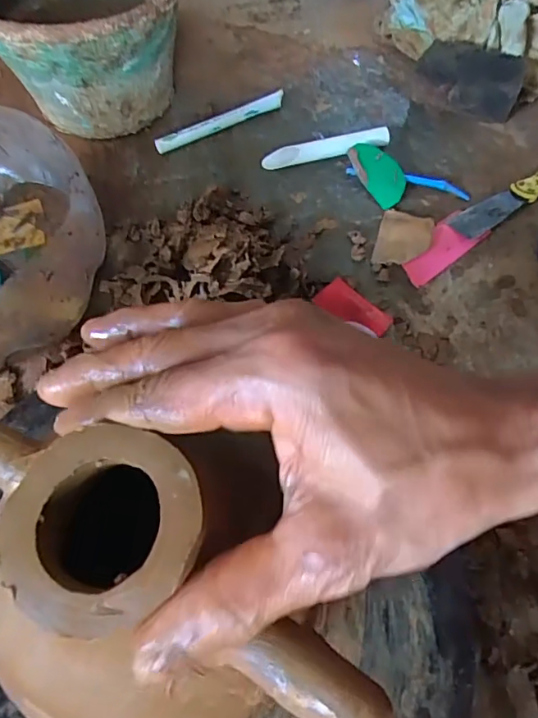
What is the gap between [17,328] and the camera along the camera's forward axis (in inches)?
16.73

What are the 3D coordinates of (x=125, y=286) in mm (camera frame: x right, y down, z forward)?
(-143, -73, 529)

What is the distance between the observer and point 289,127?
0.652 metres

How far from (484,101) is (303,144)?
0.750ft

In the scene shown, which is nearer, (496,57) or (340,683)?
(340,683)

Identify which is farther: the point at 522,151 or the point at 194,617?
the point at 522,151

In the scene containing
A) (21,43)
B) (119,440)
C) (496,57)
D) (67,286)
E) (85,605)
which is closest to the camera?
(85,605)

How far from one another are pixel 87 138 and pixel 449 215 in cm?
43.9

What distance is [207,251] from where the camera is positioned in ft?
1.691

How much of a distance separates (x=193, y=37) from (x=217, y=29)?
5.5 centimetres

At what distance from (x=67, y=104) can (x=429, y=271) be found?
441 millimetres

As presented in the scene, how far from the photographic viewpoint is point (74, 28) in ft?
1.563

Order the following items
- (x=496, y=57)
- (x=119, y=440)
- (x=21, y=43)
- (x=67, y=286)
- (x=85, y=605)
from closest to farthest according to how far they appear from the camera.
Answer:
(x=85, y=605)
(x=119, y=440)
(x=67, y=286)
(x=21, y=43)
(x=496, y=57)

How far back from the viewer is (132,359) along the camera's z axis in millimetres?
198

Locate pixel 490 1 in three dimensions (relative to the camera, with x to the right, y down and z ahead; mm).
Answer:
(278, -449, 646)

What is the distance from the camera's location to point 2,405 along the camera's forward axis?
485mm

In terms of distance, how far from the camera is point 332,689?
165 millimetres

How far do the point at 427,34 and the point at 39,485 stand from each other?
0.752 metres

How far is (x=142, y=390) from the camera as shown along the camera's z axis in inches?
6.96

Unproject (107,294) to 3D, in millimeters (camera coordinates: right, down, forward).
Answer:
(-158, -63, 517)

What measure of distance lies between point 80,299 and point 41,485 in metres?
0.322

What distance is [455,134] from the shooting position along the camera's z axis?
2.058ft
